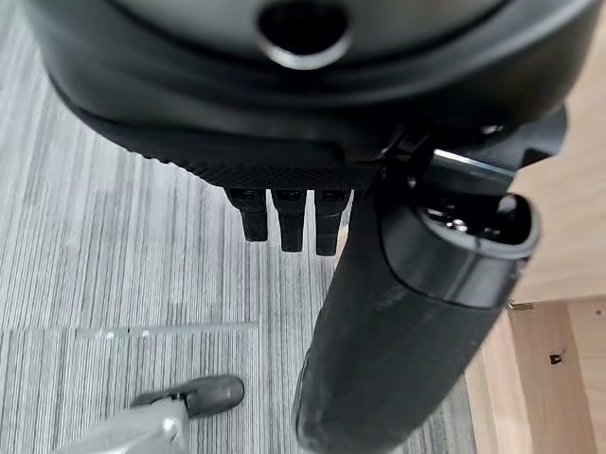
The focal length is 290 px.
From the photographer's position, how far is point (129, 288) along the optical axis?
0.532m

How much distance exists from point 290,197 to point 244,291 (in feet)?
1.597

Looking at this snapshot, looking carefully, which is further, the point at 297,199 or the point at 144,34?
the point at 297,199

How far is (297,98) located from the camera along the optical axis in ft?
0.165

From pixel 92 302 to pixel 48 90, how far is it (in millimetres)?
468

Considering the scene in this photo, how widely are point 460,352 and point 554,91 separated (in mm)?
53

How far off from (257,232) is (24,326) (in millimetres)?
566

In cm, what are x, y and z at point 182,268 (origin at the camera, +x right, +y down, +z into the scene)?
(-26.4, 5.9, 56.4)

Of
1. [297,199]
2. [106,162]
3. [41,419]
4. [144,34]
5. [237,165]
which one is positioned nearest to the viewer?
[144,34]

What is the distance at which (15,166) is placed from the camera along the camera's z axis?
0.541 m

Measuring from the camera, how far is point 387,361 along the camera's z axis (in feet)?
0.215

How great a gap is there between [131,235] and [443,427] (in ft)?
2.564

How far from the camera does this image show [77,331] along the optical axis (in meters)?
0.494

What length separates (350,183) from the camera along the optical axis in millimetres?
78

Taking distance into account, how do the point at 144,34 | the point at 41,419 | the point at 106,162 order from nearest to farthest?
the point at 144,34 < the point at 41,419 < the point at 106,162

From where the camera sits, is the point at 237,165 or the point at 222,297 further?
the point at 222,297

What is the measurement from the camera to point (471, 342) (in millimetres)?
61

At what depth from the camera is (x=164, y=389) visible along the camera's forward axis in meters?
0.505

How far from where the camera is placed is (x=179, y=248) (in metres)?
0.572

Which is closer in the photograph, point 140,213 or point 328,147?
point 328,147

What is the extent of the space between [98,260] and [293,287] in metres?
0.369

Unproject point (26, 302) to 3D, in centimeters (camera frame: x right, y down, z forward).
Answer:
(-49.8, 11.0, 48.7)

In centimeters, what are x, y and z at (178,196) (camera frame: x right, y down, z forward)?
(-28.7, -8.8, 59.7)
